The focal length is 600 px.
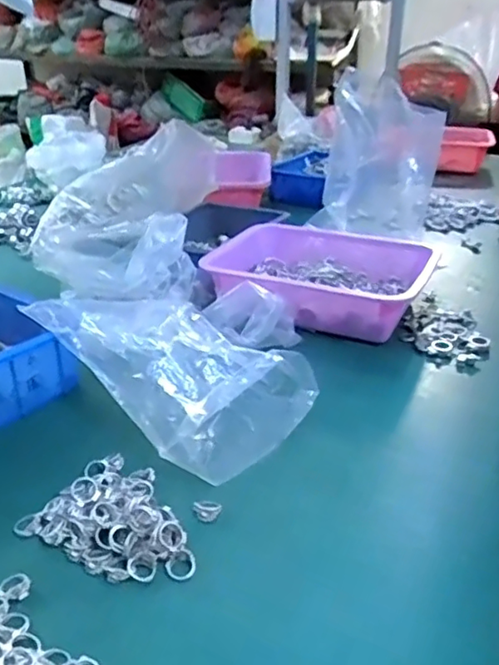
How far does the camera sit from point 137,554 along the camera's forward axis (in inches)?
18.16

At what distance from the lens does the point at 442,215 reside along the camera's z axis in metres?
1.12

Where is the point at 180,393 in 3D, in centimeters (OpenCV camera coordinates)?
(-6.5, 5.8, 56.1)

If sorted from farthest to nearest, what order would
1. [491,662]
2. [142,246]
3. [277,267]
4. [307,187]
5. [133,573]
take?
1. [307,187]
2. [277,267]
3. [142,246]
4. [133,573]
5. [491,662]

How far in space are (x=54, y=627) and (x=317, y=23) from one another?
2709 mm

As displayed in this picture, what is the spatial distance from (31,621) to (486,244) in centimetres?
88.8

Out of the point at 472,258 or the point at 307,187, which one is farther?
the point at 307,187

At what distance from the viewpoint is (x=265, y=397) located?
0.67 meters

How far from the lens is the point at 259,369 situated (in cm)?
59.4

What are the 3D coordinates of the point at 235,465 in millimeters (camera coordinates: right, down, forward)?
(-13, 128, 564)

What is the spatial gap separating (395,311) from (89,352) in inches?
14.06

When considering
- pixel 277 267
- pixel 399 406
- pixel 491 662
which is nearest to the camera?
pixel 491 662

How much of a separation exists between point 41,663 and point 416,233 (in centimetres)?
92.5

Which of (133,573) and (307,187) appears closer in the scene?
(133,573)

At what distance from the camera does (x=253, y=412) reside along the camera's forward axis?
646mm

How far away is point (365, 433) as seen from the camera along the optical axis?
2.058 ft

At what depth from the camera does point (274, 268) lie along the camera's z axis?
93.6 cm

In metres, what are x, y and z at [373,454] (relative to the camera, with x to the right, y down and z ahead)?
(0.125, 0.124, 0.600)

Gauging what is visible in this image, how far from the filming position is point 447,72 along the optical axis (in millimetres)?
1685

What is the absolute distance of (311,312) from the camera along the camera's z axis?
2.549 feet

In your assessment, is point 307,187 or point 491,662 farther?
point 307,187

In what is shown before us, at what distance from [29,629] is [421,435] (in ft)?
1.34

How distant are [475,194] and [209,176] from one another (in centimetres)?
52.5
